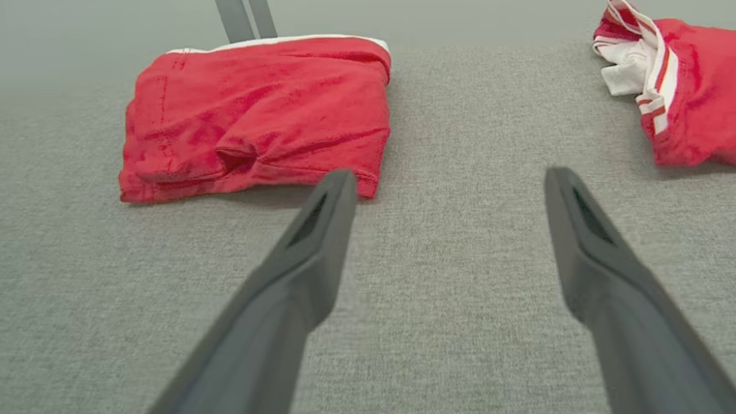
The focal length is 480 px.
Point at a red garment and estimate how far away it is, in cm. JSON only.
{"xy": [258, 111], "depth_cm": 26.0}
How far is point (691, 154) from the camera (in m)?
0.24
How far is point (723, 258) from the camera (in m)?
0.21
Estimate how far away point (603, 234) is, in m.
0.09
